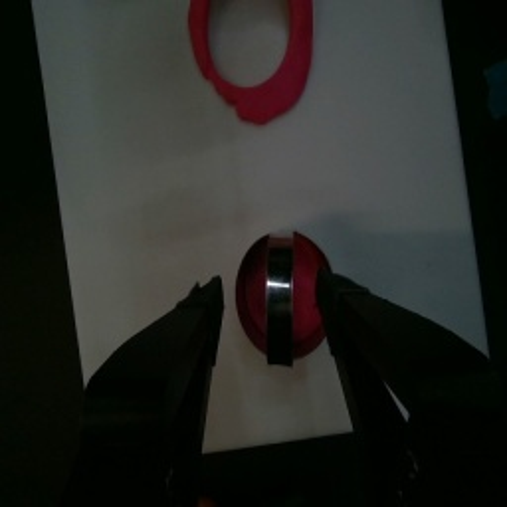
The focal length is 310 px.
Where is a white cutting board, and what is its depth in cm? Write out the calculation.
Position in the image: (163, 189)
Edge pixels: (66, 234), (462, 180)
Apparent size = sqrt((462 - 66)^2 + (234 - 180)^2) = 400 px
Physical size ≈ 26.5 cm
Depth = focal length * physical size / apparent size = 310 * 26.5 / 400 = 20.5 cm
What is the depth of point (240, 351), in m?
0.206
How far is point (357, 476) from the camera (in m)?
0.202
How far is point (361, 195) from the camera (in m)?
0.197
